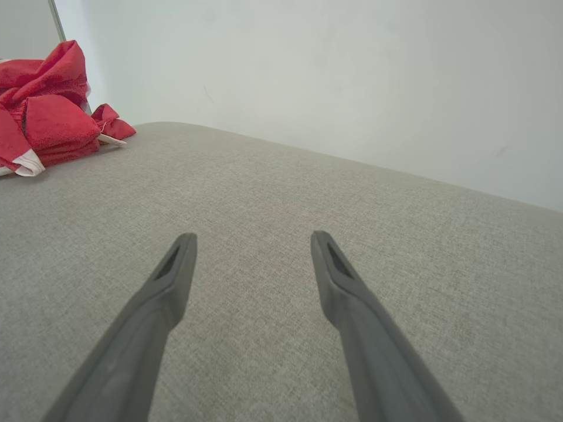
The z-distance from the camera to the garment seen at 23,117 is 12.4 in.
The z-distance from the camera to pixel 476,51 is 15.6 in.
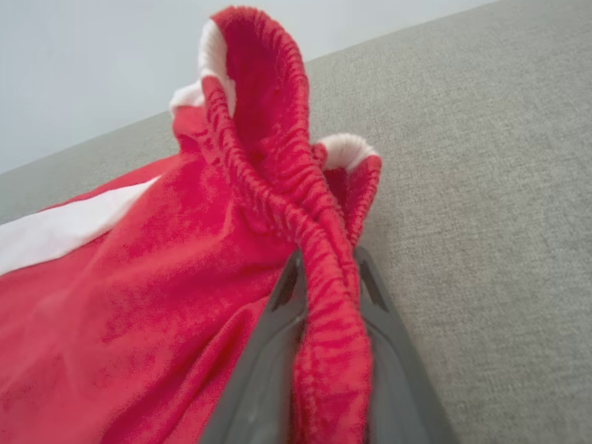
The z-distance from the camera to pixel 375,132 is 7.5 in.
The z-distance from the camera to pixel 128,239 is 6.1 in.
